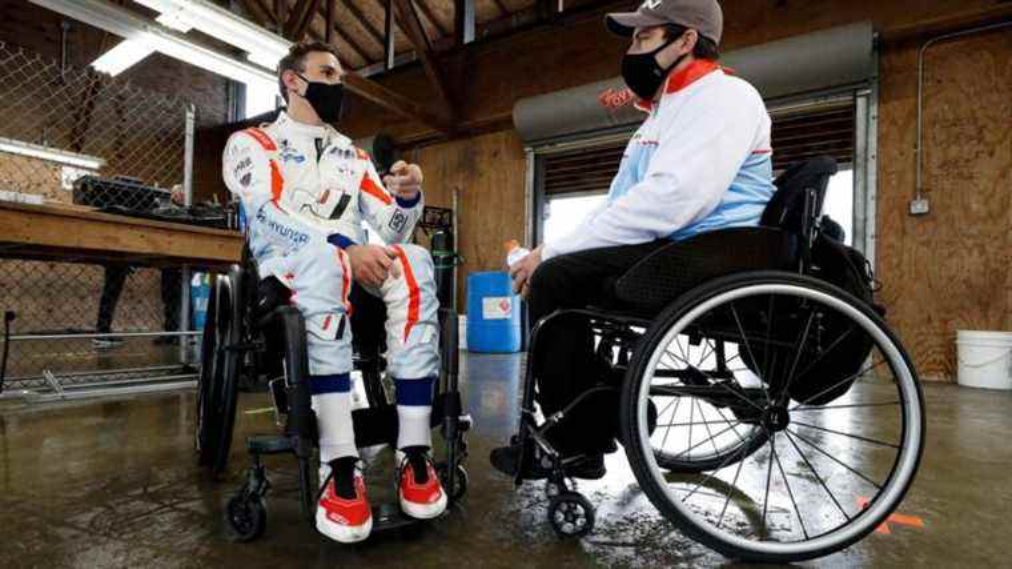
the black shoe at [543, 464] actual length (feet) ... 1
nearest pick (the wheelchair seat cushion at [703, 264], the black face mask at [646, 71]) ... wheelchair seat cushion
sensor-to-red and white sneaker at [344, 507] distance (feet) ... 4
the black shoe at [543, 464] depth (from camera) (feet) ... 5
